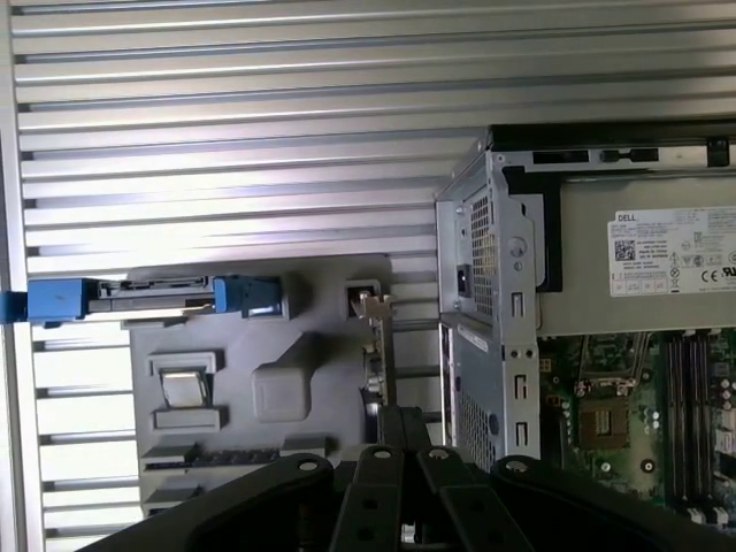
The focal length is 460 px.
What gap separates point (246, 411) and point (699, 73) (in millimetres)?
470

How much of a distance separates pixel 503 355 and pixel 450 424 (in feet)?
0.504

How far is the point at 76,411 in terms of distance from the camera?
37.9cm

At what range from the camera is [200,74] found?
0.376 m

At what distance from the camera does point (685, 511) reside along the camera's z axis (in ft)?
1.179

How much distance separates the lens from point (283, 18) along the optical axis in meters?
0.376

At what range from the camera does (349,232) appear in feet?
1.244

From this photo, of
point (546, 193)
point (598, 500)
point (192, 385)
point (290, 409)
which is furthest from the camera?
point (192, 385)

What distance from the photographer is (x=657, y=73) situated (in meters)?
0.376

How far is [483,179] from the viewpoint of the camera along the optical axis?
0.878 feet

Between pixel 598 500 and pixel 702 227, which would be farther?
pixel 702 227

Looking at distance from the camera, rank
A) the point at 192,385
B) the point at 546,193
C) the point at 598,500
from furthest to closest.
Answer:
the point at 192,385 > the point at 546,193 > the point at 598,500

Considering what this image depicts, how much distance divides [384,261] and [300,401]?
0.169 meters

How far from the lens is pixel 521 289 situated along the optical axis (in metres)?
0.208

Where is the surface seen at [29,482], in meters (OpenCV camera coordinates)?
(-0.286, 0.170, 0.380)

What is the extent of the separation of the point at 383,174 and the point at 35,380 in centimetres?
34.1

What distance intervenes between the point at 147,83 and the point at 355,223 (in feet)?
0.689

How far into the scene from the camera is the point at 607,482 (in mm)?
369

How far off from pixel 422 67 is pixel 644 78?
0.186m

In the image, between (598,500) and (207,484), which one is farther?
(207,484)

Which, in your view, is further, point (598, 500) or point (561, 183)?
point (561, 183)

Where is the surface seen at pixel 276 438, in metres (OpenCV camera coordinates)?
(-0.076, 0.130, 0.374)

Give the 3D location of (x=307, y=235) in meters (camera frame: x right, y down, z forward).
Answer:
(-0.051, -0.038, 0.379)
